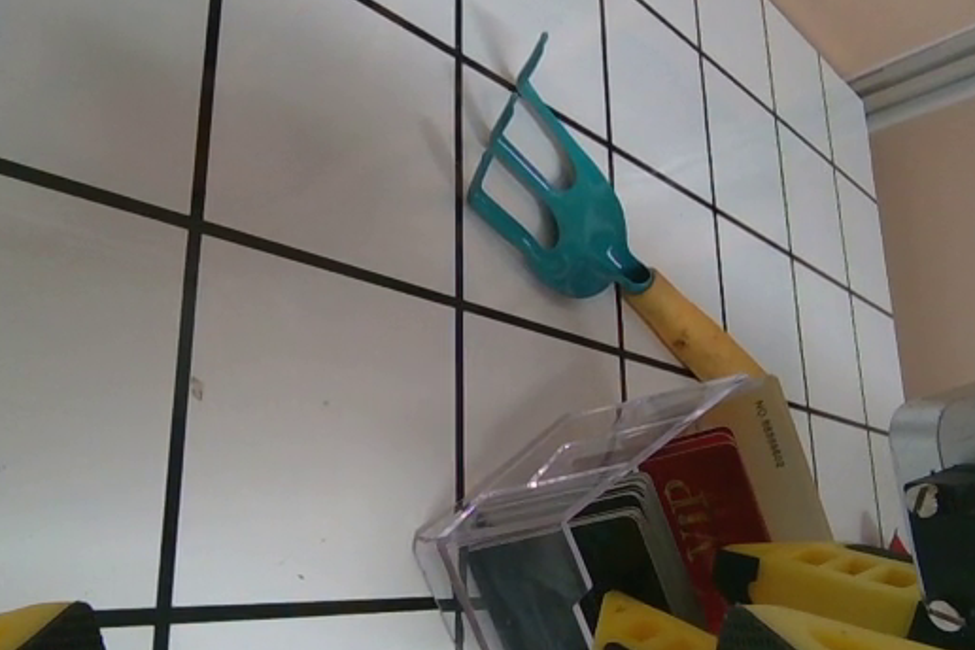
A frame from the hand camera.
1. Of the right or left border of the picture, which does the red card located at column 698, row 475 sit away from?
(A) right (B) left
B
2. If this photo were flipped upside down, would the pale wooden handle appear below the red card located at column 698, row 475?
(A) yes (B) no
A
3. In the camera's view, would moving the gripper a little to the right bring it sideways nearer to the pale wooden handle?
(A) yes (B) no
A
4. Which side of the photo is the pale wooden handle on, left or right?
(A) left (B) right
B
